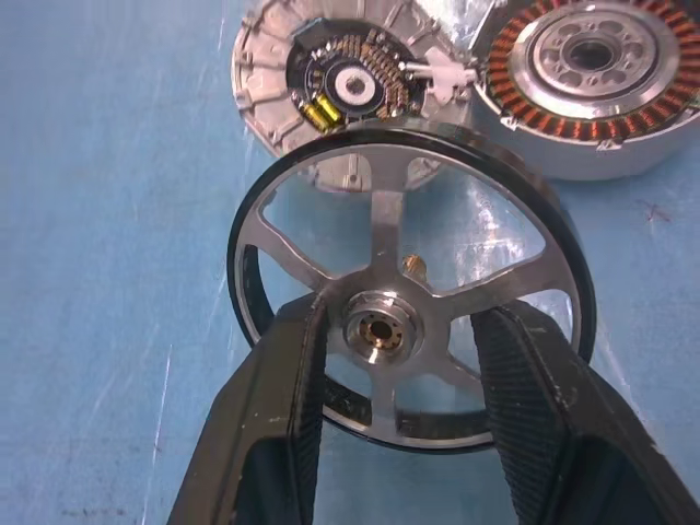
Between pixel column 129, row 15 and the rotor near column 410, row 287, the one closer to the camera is the rotor near column 410, row 287.
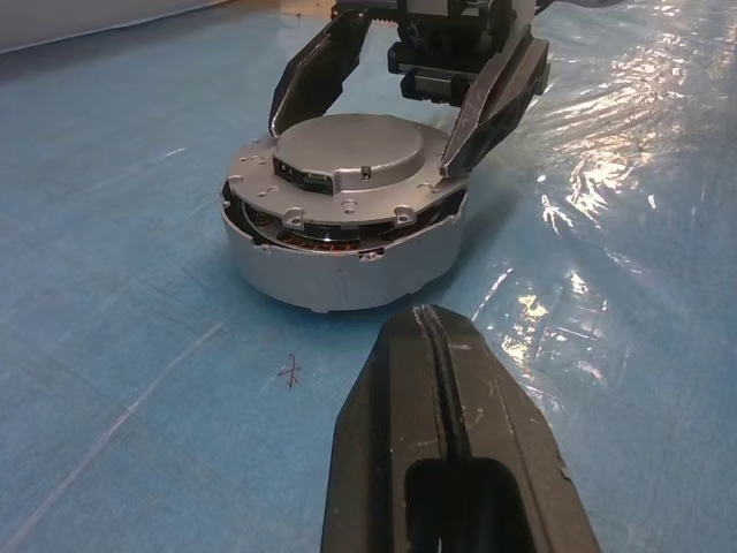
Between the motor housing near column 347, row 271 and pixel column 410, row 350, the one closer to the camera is pixel column 410, row 350.
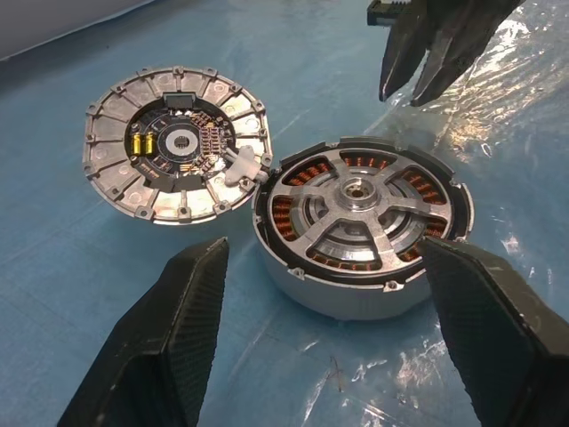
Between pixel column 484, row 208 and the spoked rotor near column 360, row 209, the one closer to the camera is the spoked rotor near column 360, row 209.
